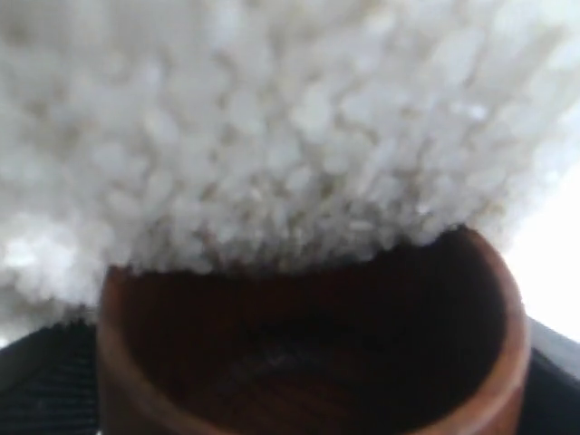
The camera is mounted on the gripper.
Compute the depth of the surface at column 33, row 353 in camera coordinates. Give it in centimeters. Tell me briefly.
Answer:
7.4 cm or so.
Depth ordering question: the surface at column 37, row 359 in front of the surface at column 571, row 245 relative to the camera? Answer yes or no.
Answer:
Yes
Could you estimate how far the surface at column 571, row 345 is from the camera in centimeters? Answer in a sentence.
Answer:
It's roughly 7.8 cm from the lens.
The surface at column 547, row 303 or the surface at column 574, row 323: which one is farther away from the camera? Tell me briefly.
Answer:
Probably the surface at column 574, row 323.
What's the spatial distance between the surface at column 33, row 353 and the surface at column 547, row 303 in centimeters? Tell me briefly.
Answer:
Close to 23.0 cm.
Say the depth of the surface at column 555, row 304. Give it in centimeters. Tell me briefly.
Answer:
Close to 23.2 cm.
how far is the surface at column 37, row 359 from the surface at column 574, row 323 in real life
Give it in centimeters. Tell me briefly.
Answer:
~29.4 cm
